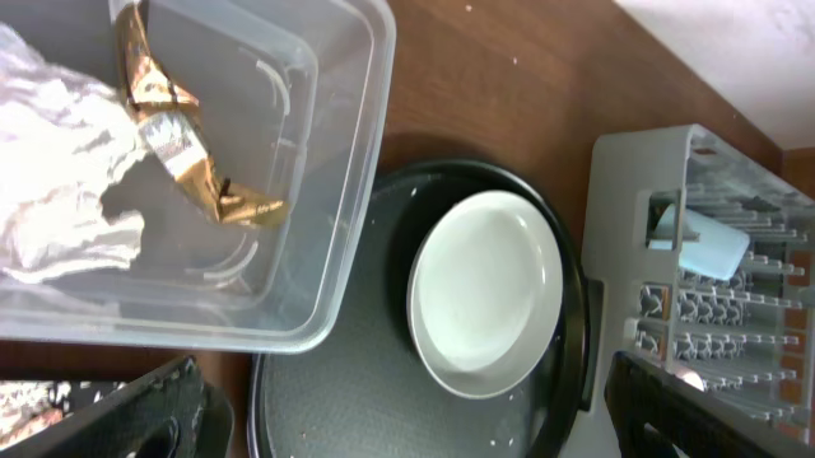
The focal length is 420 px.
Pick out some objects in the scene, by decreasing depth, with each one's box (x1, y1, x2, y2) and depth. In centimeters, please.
- gray dish rack: [564, 125, 815, 457], 63.9 cm
- white bowl: [408, 191, 563, 399], 39.6 cm
- black tray: [248, 160, 588, 458], 32.9 cm
- clear plastic container: [0, 0, 396, 352], 29.0 cm
- gold foil wrapper: [115, 3, 288, 228], 21.7 cm
- crumpled white paper: [0, 23, 148, 282], 20.1 cm

